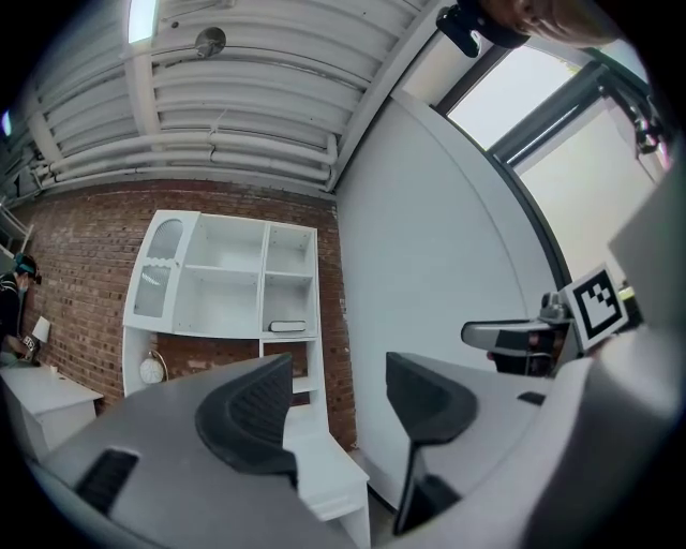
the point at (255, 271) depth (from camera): 77cm.
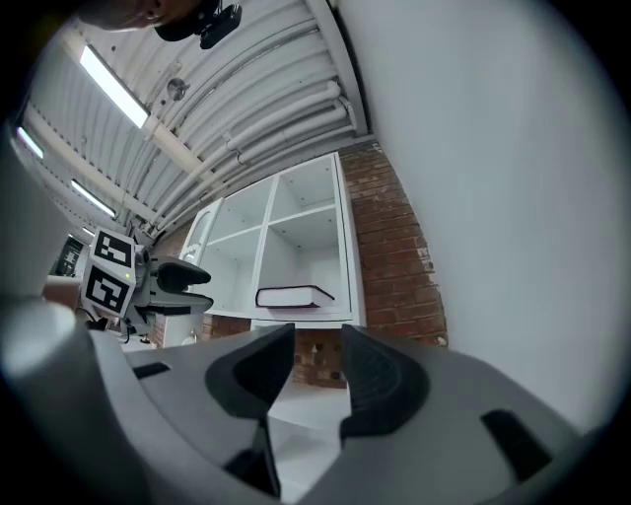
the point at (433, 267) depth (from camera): 53cm.
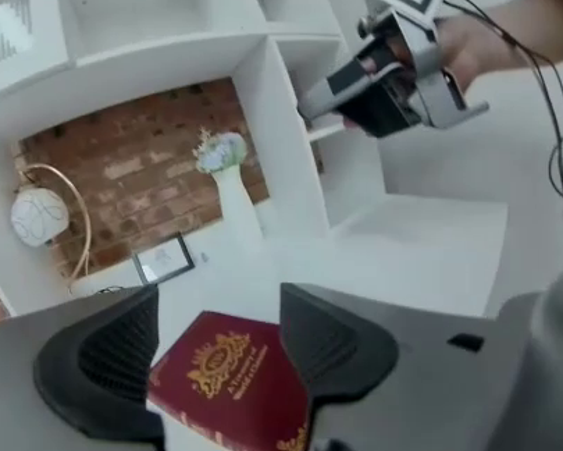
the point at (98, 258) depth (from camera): 50cm.
